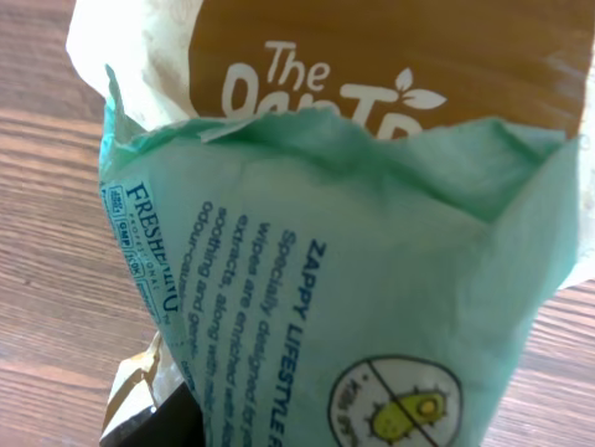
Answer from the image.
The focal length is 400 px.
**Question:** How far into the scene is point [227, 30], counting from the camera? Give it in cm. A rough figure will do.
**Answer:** 14 centimetres

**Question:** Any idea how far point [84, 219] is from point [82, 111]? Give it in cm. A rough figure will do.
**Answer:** 5 centimetres

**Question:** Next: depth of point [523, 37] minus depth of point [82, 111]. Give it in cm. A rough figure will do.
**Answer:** -5 centimetres

